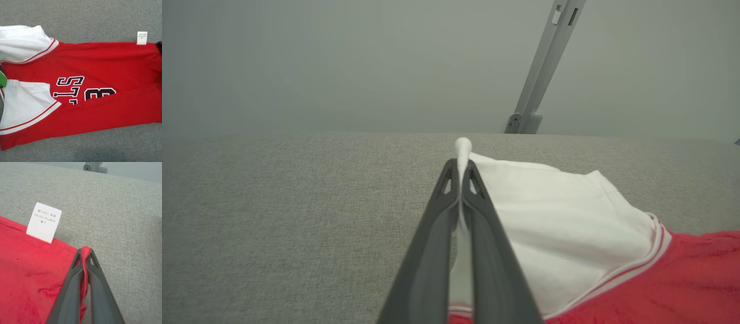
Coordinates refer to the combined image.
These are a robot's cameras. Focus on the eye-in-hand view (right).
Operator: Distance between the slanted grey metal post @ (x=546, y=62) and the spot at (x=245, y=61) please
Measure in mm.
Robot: 667 mm
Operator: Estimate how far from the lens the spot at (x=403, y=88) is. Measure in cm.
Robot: 51.7 cm
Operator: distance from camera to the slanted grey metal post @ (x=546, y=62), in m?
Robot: 0.520 m
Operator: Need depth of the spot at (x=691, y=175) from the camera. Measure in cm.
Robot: 28.9 cm
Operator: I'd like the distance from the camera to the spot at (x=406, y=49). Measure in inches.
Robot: 18.0 in
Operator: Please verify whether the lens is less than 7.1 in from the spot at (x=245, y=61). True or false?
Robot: false
